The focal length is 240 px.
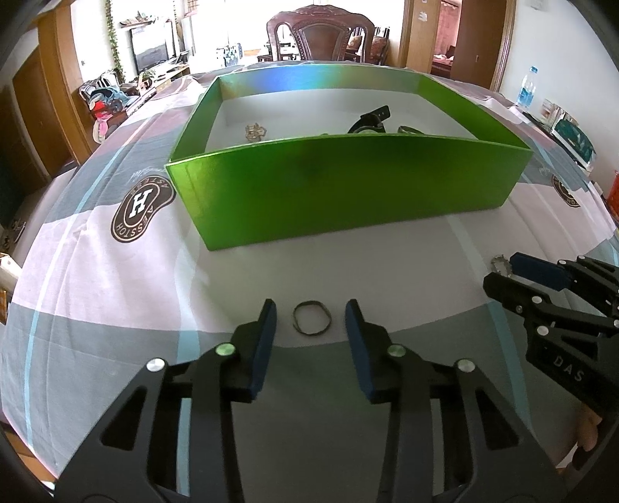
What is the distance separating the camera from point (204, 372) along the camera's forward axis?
0.208 feet

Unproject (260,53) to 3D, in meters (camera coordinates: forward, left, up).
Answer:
(2.851, 0.806, 3.092)

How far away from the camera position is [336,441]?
8.9 centimetres

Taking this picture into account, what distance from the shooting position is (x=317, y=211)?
15.0 cm

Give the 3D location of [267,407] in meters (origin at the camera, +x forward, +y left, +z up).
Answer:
(0.099, 0.022, -0.083)

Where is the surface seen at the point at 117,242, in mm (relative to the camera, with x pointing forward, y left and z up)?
(161, 173, 3)

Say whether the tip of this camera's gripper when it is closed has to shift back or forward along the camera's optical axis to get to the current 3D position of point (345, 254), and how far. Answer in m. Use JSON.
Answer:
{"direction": "forward", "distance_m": 0.026}

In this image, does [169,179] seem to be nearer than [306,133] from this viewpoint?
Yes

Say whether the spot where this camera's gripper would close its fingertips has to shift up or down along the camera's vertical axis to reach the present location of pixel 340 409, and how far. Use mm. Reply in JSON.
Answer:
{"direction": "down", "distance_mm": 49}

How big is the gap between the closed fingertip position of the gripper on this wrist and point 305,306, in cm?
0.5

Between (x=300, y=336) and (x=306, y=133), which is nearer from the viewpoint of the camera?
(x=300, y=336)

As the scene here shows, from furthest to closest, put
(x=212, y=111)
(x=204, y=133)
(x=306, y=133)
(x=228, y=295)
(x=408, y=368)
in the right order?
(x=306, y=133) > (x=212, y=111) > (x=204, y=133) > (x=228, y=295) > (x=408, y=368)

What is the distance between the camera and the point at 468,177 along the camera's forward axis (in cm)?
14.2

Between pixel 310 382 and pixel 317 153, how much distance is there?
0.12m

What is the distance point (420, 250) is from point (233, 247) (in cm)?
13.2

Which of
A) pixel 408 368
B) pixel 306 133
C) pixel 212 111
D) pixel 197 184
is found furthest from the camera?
pixel 306 133

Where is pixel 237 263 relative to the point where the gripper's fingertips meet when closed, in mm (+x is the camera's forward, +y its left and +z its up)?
(21, 48, 23)

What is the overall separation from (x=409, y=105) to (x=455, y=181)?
21.2cm

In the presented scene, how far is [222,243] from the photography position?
15.3 cm

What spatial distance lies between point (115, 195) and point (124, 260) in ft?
0.37

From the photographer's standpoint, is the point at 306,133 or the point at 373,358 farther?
the point at 306,133

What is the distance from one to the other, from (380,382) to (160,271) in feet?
0.51

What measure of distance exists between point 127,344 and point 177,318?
0.04m

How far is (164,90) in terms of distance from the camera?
497 mm

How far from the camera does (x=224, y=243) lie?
15.3cm

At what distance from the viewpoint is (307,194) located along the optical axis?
137mm

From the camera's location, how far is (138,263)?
149 mm
